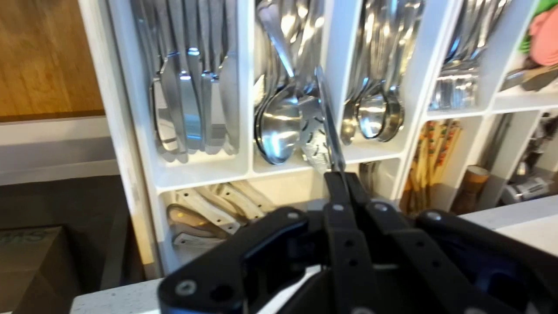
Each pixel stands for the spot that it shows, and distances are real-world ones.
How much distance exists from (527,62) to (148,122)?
1.833 feet

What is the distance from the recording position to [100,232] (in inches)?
27.03

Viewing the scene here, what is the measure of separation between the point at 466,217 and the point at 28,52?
1147 millimetres

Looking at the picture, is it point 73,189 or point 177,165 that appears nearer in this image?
point 177,165

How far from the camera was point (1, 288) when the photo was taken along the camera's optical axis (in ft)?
1.684

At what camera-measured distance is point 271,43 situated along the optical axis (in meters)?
0.356

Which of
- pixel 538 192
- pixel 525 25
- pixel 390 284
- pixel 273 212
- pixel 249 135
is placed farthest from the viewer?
pixel 538 192

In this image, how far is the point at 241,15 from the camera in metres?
0.321

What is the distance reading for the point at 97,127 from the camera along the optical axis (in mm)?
944

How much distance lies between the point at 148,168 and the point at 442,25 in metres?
0.381

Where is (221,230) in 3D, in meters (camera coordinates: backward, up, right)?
(-0.465, -0.105, -0.087)

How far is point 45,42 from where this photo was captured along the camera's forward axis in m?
0.904

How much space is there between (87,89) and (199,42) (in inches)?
33.19

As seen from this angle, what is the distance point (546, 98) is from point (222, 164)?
54.7cm

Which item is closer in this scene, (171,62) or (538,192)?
(171,62)

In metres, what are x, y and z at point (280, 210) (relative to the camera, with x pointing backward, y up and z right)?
(-0.120, -0.020, 0.000)

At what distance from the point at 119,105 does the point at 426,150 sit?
45.4 centimetres

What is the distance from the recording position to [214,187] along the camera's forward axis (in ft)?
1.414

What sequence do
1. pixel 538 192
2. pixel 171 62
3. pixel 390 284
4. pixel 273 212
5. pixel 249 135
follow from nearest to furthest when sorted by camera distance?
pixel 390 284 → pixel 273 212 → pixel 171 62 → pixel 249 135 → pixel 538 192

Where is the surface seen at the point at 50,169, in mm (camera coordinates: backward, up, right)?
(-688, -24, -495)

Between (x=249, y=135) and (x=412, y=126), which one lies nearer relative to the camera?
(x=249, y=135)

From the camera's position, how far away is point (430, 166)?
546 mm

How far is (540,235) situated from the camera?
499 mm
